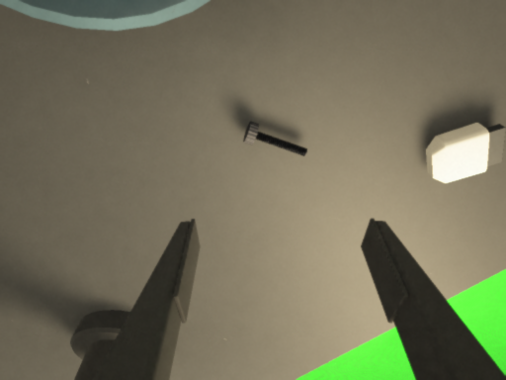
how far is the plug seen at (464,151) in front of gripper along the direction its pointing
58 millimeters
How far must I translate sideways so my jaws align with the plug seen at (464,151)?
right 104 millimeters
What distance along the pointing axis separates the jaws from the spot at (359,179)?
69 millimeters
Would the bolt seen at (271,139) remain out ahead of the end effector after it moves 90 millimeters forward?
no
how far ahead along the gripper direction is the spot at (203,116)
71 millimeters
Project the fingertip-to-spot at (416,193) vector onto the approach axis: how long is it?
69 millimeters
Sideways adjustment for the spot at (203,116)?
left 39 millimeters
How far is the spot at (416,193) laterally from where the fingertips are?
right 96 millimeters
